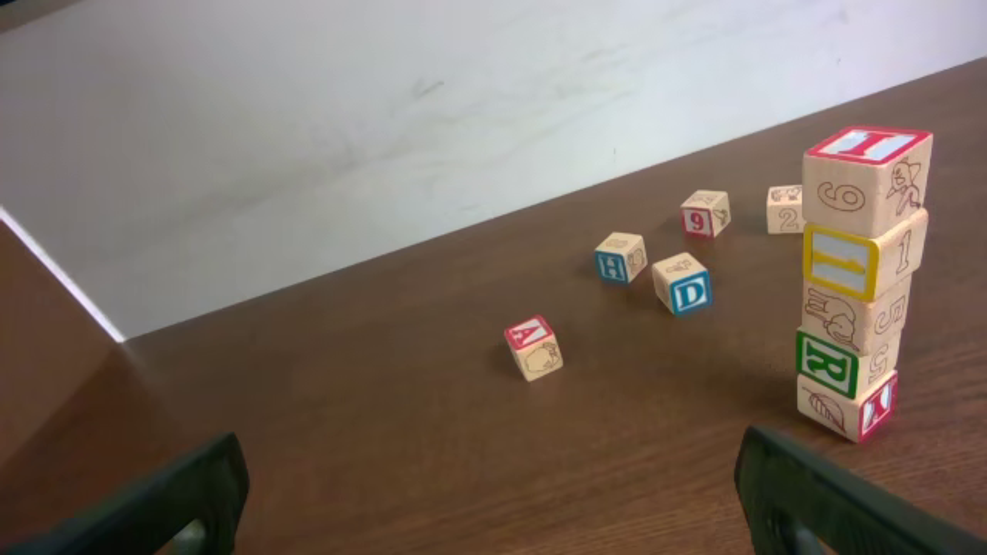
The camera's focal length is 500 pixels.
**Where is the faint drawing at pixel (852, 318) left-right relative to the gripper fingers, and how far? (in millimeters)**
154 to the right

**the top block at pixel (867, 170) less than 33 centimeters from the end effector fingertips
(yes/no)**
yes

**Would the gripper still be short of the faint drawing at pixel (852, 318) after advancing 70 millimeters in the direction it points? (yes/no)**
yes

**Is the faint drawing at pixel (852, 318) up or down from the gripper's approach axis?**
down

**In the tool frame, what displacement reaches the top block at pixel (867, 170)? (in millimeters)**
135 to the right / 29 up / 107 forward

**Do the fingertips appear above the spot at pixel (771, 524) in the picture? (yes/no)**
yes

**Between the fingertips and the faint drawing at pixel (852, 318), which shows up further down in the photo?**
the fingertips

